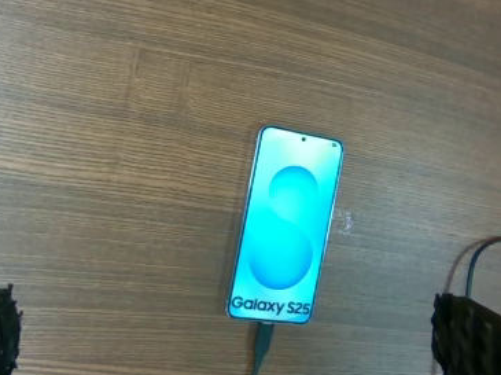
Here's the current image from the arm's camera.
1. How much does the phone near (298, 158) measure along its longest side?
roughly 0.145 meters
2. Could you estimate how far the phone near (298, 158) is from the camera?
roughly 0.340 meters
